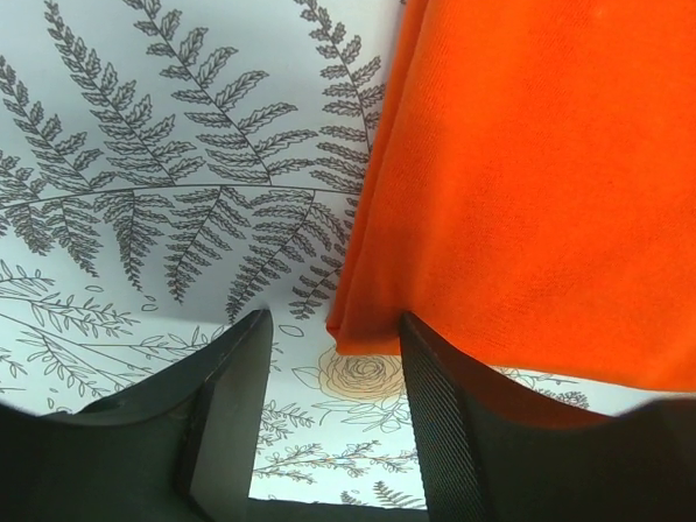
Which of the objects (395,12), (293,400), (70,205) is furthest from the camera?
(293,400)

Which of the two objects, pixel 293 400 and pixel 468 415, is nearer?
pixel 468 415

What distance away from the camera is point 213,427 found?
8.2 centimetres

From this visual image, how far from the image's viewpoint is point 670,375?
161 mm

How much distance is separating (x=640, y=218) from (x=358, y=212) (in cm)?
8.0

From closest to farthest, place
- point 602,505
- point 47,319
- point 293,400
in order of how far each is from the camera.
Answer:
point 602,505 → point 47,319 → point 293,400

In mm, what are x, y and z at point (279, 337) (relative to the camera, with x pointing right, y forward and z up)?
(-24, 156, -26)

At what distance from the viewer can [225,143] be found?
0.111 m

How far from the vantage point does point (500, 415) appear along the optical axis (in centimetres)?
6.7

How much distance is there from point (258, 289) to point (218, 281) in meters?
0.012

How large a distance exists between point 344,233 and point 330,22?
0.055 meters

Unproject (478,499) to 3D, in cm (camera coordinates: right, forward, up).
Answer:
(1.9, 6.6, -3.5)

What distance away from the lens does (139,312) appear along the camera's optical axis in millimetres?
144

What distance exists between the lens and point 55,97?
0.330ft

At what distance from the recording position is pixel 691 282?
14.0 centimetres

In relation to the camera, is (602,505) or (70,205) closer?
(602,505)

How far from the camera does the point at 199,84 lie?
102mm

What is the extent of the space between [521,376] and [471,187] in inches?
3.67

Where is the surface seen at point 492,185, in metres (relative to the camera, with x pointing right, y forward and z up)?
(0.038, 0.123, 0.020)

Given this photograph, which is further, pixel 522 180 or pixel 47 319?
pixel 47 319

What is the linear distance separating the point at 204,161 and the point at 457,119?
0.063 metres

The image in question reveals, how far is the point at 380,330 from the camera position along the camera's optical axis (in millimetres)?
149

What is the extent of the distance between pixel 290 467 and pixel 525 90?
18.7 cm
